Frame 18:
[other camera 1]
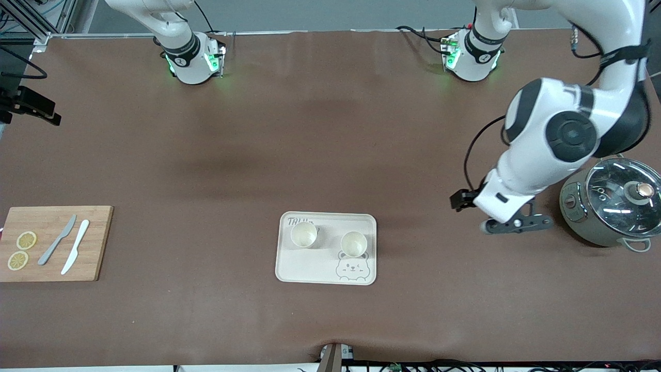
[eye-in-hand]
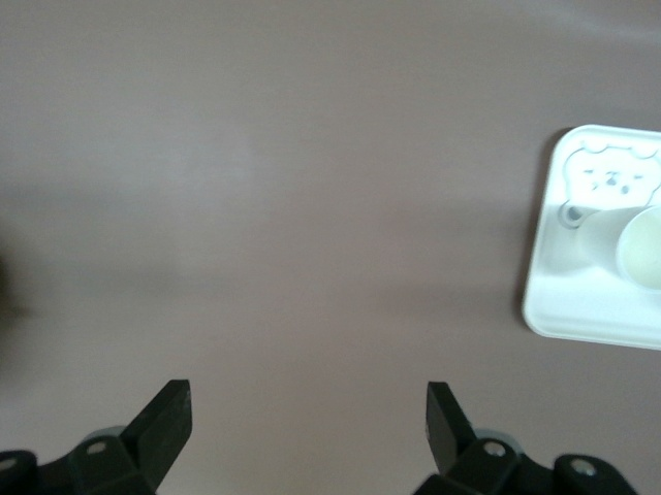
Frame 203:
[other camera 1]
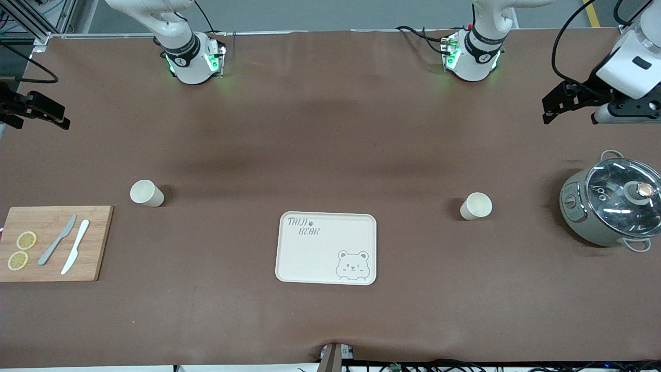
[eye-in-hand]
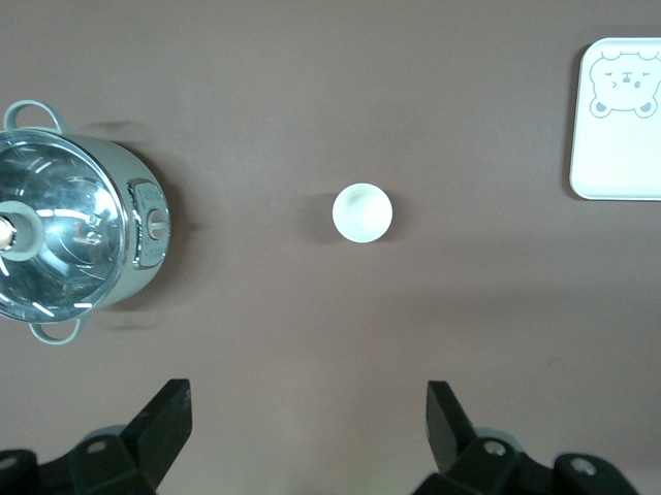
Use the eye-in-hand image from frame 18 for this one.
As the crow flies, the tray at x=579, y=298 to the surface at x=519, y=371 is 0.10 m.
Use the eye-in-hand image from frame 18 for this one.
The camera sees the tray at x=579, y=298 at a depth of 0.43 m.
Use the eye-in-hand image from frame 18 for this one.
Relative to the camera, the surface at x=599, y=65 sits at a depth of 0.39 m.
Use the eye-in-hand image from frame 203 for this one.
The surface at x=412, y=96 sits 0.58 m from the camera.
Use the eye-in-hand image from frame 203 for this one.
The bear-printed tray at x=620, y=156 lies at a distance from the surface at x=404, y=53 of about 0.35 m.
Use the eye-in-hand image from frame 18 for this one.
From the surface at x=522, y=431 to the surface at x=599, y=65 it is 0.40 m.
